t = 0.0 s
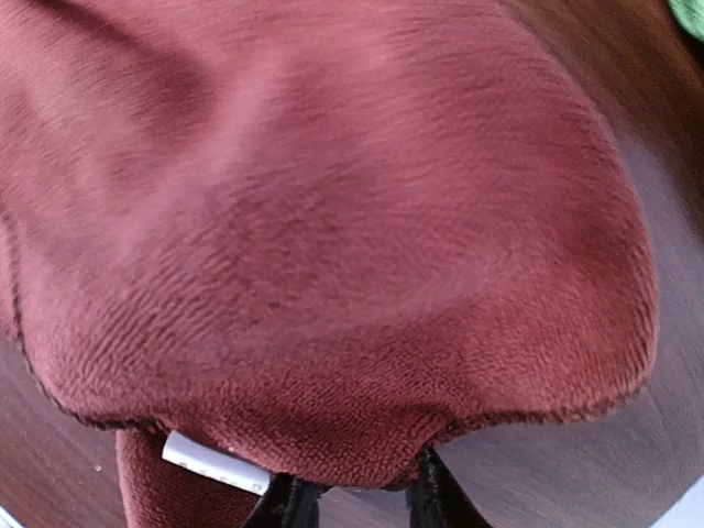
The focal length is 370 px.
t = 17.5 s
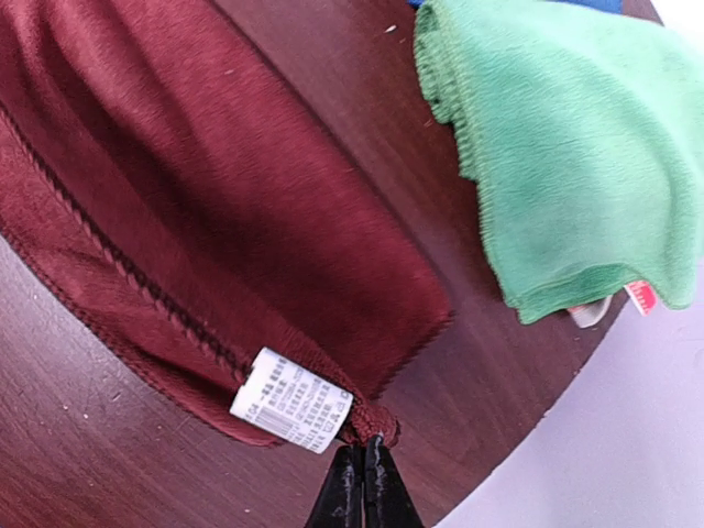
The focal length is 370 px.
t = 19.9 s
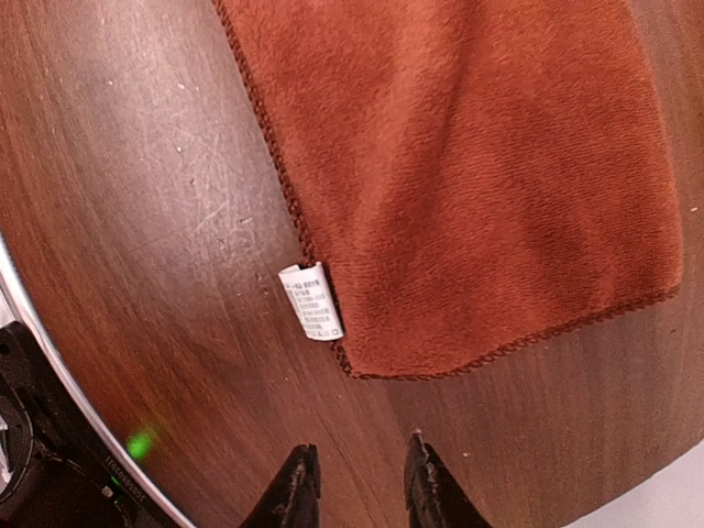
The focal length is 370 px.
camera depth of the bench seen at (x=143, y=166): 11.4 centimeters.
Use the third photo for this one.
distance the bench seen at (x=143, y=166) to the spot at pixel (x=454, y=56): 11.2 centimeters.
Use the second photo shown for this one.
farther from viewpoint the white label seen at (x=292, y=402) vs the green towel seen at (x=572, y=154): The green towel.
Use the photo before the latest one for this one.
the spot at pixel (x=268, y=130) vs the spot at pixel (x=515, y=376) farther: The spot at pixel (x=515, y=376).
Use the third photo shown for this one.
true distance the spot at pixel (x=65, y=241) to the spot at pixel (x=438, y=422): 17.2 centimeters.
